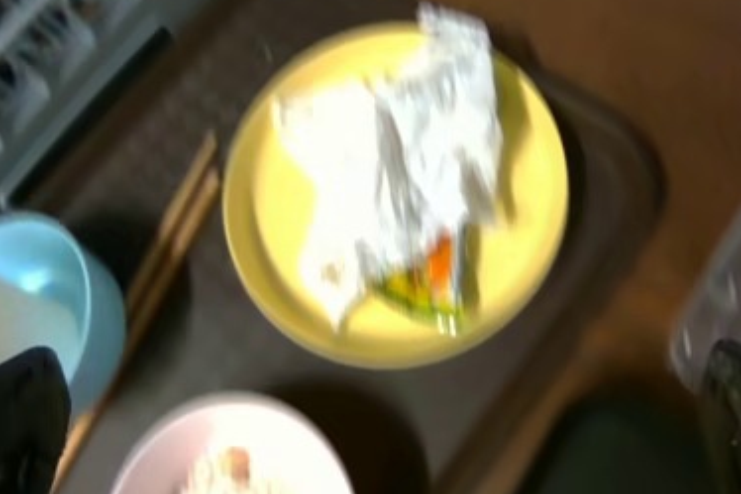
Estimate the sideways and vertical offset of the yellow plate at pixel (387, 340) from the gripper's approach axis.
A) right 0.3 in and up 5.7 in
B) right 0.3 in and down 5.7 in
B
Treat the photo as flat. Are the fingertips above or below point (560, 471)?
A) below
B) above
B
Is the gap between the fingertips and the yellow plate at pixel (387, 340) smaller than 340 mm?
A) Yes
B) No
A
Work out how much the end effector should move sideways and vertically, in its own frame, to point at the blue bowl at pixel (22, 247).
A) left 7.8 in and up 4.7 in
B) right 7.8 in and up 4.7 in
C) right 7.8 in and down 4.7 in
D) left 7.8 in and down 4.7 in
D
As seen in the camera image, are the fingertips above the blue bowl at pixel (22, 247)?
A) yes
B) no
B
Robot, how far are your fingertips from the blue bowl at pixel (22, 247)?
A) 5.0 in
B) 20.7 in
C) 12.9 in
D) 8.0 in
C
